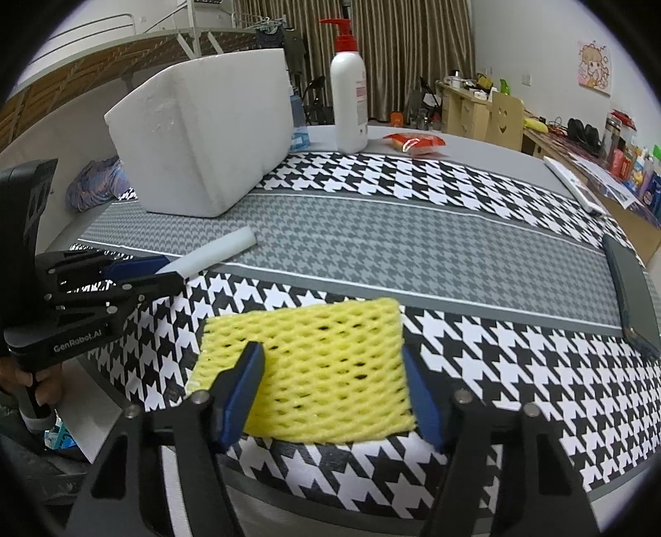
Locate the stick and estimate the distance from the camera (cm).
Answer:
(219,254), 18.2 cm

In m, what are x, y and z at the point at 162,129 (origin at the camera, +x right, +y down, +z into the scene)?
(-0.150, -0.136, 0.158)

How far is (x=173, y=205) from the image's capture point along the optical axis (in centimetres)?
23.8

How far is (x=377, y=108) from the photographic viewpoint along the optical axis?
9.608ft

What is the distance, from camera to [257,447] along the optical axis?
0.10 meters

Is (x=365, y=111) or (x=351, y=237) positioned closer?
(x=351, y=237)

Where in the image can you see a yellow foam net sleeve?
[314,368]

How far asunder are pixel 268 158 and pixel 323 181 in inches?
3.14

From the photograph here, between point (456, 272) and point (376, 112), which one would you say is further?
point (376, 112)

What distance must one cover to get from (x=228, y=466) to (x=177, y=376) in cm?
6.3

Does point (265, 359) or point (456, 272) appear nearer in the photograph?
point (265, 359)

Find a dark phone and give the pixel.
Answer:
(628, 289)

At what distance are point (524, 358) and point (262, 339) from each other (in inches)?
5.93

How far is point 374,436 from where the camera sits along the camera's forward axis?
0.10m

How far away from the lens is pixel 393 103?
2.82 meters

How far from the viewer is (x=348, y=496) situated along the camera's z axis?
0.263 feet

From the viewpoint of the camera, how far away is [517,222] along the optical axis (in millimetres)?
195

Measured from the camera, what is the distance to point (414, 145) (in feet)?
0.93

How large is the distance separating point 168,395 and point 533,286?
0.26 metres

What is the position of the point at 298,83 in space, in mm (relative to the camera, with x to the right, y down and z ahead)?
(-473, -2853, 2819)
